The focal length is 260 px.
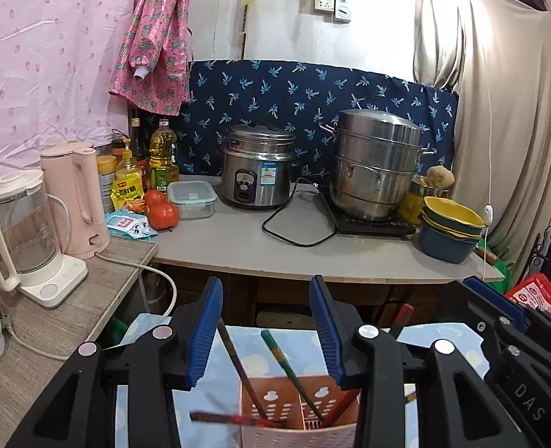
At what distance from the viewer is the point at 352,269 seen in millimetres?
630

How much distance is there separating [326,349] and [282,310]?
2.404 ft

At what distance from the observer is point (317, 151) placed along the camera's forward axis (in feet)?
3.554

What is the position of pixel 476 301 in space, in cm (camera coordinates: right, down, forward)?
(11.1, 4.4, 10.9)

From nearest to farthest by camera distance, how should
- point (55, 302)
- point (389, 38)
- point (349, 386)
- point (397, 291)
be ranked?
point (349, 386), point (55, 302), point (397, 291), point (389, 38)

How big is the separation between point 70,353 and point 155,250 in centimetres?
33.9

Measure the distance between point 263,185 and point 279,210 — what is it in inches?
4.68

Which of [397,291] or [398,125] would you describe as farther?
[397,291]

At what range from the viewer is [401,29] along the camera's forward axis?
88.4cm

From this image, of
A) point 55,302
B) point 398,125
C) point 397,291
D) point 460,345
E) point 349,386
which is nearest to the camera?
point 349,386

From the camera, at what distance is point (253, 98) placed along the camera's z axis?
96.3cm

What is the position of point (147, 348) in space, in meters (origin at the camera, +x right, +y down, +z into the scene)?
(-0.039, 0.039, 0.067)

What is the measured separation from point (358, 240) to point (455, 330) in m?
0.397

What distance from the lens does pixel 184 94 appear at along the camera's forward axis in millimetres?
902

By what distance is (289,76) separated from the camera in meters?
0.919

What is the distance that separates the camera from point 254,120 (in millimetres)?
1011

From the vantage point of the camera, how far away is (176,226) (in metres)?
0.721

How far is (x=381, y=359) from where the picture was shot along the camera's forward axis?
6.5cm

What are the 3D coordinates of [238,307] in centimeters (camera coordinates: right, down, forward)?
(-11.5, 26.5, 79.8)

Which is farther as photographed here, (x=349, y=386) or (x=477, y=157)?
(x=477, y=157)

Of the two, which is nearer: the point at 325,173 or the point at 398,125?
the point at 398,125

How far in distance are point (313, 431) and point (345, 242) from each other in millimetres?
599

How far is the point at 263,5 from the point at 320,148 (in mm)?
715
